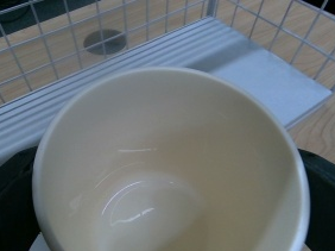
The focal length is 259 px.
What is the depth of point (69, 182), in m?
0.091
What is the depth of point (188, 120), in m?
0.103
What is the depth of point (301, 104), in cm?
21.2
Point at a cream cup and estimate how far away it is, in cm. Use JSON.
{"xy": [169, 179], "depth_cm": 12.3}
